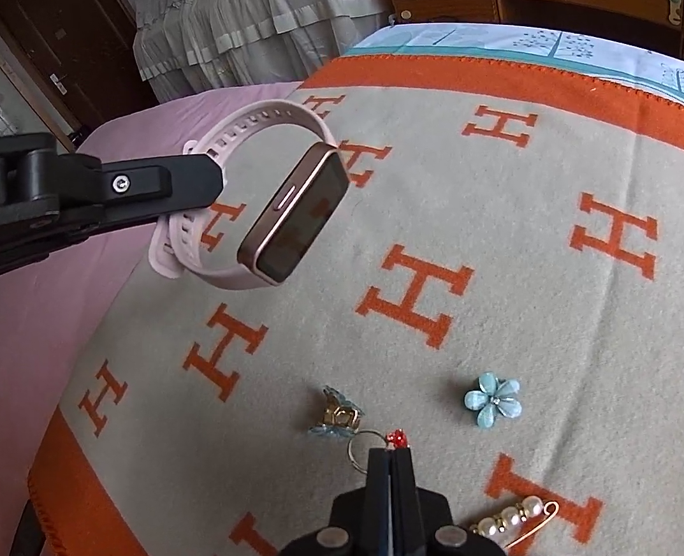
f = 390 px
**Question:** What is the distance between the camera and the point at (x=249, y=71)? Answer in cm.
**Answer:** Looks like 141 centimetres.

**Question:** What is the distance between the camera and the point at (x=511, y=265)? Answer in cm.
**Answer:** Looks like 17 centimetres.

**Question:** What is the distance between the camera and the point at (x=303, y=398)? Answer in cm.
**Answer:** Looks like 17 centimetres.

